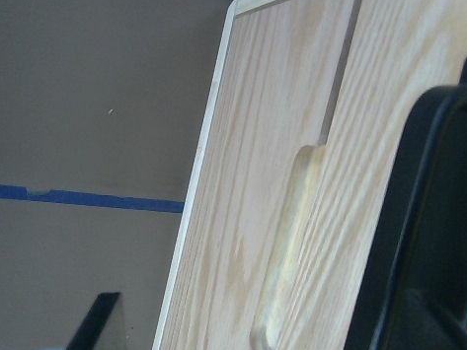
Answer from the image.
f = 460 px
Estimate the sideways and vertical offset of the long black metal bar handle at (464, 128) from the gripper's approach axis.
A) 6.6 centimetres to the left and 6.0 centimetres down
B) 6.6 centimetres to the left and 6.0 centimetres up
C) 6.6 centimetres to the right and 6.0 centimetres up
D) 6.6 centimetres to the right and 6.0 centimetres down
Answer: C)
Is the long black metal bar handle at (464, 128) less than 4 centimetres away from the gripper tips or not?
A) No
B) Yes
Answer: A)
